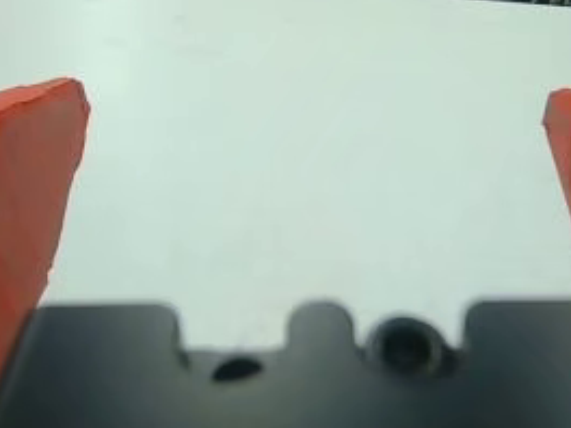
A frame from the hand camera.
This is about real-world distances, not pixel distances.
The direct distance between pixel column 329, row 150 and pixel column 368, row 20 works out to 241 millimeters.
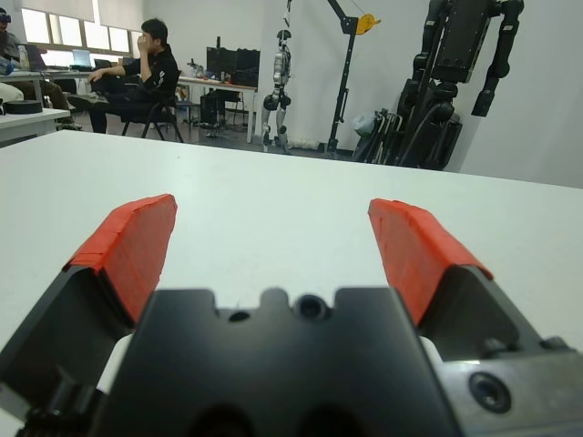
The direct distance between pixel column 200, row 214 and pixel column 266, row 73 works out to 3663 millimeters.
